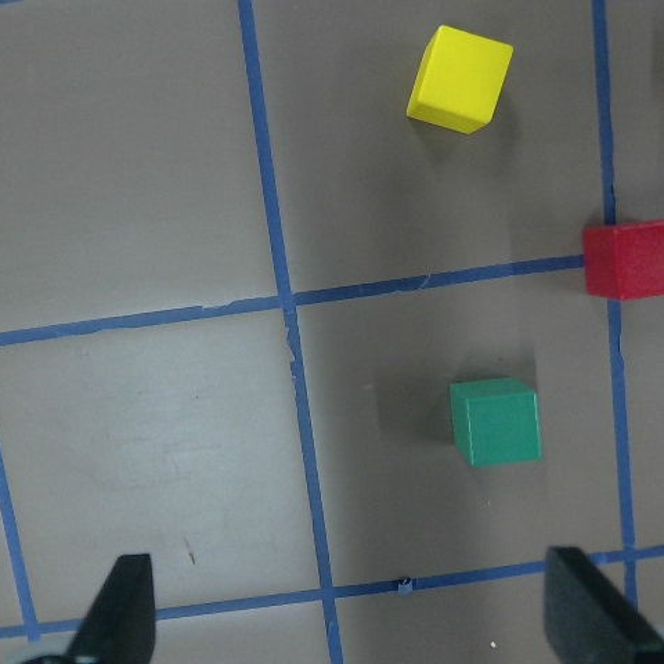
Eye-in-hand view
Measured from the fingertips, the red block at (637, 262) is 353 mm away.
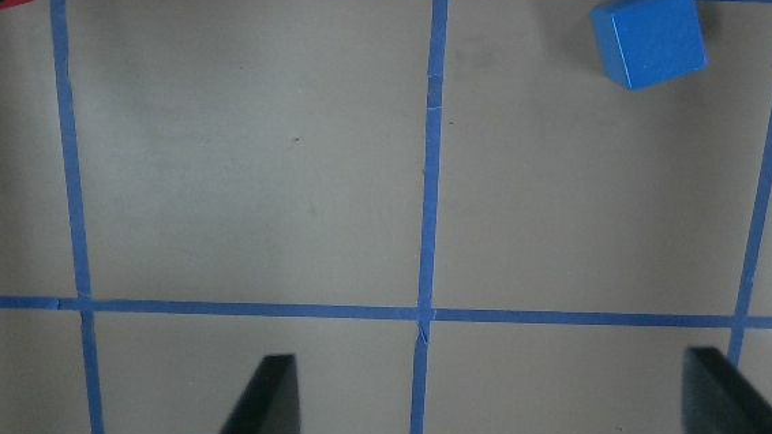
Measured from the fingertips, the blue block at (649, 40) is 267 mm away.
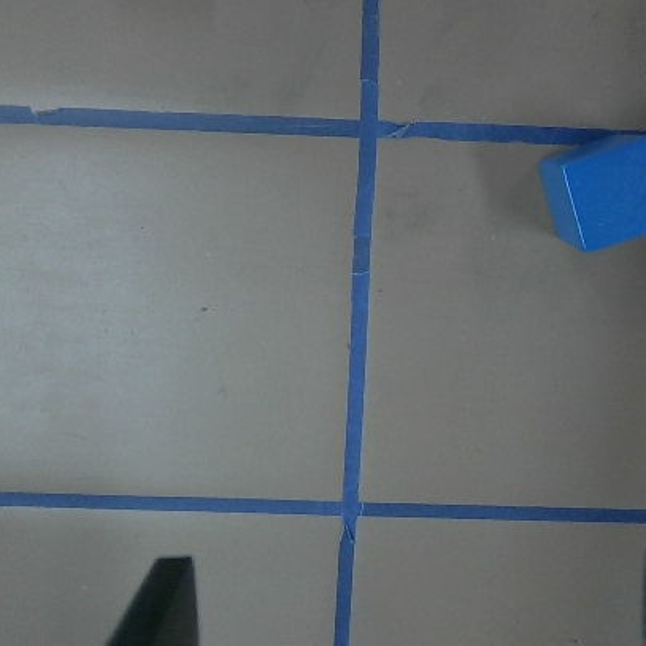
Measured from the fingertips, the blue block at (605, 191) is 275 mm away.
